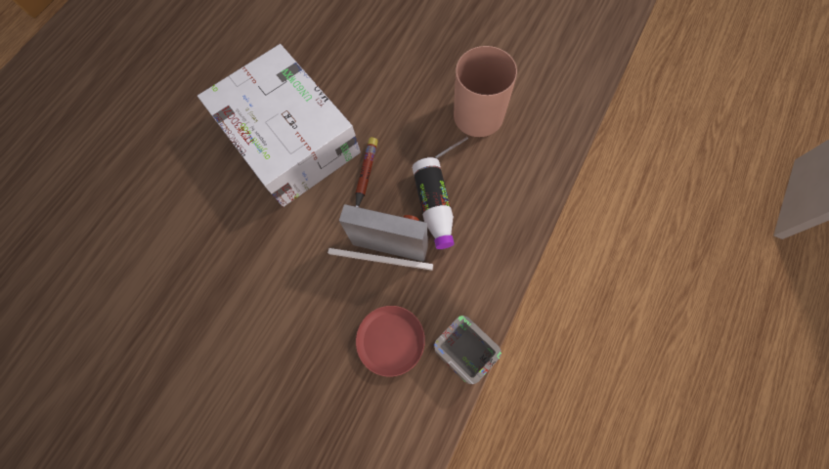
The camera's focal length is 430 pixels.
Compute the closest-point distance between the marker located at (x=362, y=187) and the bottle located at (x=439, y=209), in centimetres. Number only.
7.5
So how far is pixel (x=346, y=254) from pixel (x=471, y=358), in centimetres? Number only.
25.9
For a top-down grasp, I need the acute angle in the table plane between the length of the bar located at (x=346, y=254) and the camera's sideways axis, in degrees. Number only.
10
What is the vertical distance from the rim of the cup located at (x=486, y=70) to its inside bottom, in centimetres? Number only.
11.5
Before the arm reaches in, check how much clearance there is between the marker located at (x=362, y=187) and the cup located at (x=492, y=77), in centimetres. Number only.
14.6
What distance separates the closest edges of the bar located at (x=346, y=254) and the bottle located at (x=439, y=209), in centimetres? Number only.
2.6
